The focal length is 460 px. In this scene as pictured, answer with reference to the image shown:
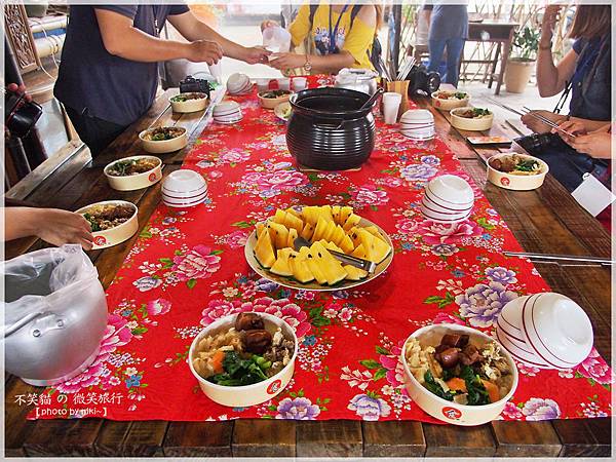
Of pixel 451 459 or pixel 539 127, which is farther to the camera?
pixel 539 127

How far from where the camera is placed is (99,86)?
201cm

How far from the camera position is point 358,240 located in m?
1.09

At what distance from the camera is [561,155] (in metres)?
1.99

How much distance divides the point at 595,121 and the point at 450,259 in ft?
4.18

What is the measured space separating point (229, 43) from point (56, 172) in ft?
4.35

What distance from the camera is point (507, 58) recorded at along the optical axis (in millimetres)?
5750

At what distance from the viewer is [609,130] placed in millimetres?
1763

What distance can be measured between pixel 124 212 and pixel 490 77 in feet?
19.8

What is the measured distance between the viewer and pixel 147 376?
2.74 ft

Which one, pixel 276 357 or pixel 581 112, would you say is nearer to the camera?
pixel 276 357

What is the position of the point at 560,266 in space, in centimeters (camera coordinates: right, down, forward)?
(62, 9, 112)

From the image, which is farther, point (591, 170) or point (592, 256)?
point (591, 170)

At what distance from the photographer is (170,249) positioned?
1213 millimetres

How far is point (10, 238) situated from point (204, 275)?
0.52 metres

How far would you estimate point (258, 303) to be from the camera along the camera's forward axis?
1019 millimetres

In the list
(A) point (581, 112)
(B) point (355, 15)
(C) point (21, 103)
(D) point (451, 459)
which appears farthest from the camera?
(B) point (355, 15)

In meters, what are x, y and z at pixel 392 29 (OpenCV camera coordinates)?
(0.97, -2.30, 5.21)

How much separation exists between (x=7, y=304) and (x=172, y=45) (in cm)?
155

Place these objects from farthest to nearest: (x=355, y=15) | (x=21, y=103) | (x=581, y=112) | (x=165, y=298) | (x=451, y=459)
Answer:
(x=355, y=15) → (x=581, y=112) → (x=21, y=103) → (x=165, y=298) → (x=451, y=459)

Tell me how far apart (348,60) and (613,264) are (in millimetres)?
2289

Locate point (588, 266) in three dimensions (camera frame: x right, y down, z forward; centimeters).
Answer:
(69, 9, 112)

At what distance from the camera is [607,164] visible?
1.89 metres
